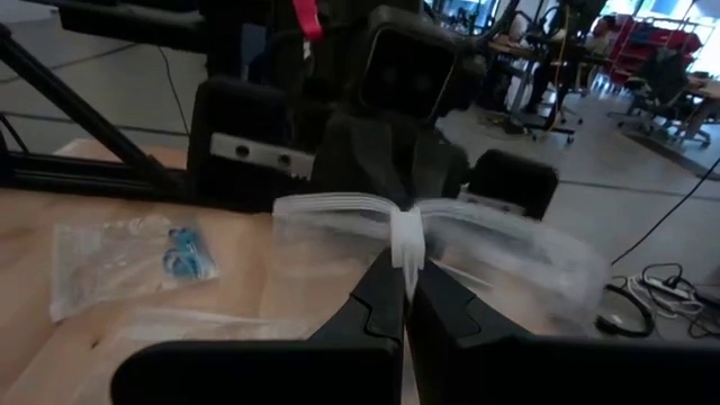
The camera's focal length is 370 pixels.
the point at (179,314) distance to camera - 35.6 cm
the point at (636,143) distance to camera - 421.7 cm
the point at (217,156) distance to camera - 17.4 cm
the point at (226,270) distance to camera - 42.1 cm
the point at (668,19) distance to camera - 422.0 cm
